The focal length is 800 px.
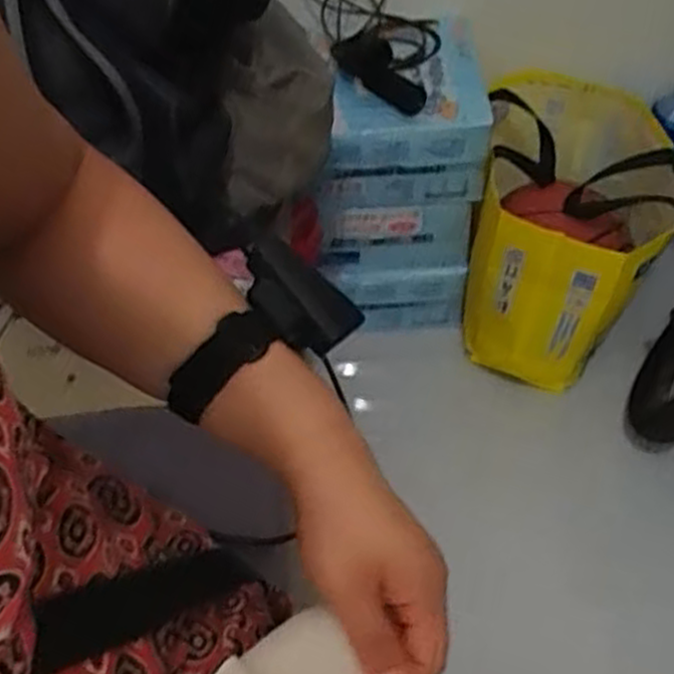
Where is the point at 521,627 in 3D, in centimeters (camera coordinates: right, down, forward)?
(25.3, 39.8, 109.1)

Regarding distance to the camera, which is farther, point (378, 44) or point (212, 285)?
point (378, 44)

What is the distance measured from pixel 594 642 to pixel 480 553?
189 millimetres

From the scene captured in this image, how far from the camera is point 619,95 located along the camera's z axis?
1.036 meters

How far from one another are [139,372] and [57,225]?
8.4 centimetres

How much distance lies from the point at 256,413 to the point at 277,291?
2.67 inches

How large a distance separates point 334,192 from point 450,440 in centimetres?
41.7

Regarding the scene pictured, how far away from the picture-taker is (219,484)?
2.136 ft

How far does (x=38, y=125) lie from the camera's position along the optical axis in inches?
13.57

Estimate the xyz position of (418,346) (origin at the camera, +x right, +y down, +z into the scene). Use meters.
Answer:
(0.121, 0.013, 1.191)

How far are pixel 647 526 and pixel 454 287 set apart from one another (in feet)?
1.354

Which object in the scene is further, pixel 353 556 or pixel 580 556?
pixel 580 556

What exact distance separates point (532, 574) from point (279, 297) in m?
0.828

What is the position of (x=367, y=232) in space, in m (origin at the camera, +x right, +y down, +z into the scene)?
(0.040, -0.137, 1.058)

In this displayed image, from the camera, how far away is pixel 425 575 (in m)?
0.390

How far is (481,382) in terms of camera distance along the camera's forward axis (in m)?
1.171

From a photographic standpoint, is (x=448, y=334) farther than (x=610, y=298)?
Yes

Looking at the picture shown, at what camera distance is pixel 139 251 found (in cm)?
39.8

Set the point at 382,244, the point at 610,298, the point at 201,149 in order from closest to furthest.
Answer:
the point at 201,149, the point at 610,298, the point at 382,244

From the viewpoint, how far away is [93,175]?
40.1 centimetres

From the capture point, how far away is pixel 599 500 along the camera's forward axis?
109.1 centimetres

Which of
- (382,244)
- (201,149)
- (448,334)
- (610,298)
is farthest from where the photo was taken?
(448,334)

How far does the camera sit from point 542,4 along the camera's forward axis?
1.097 metres
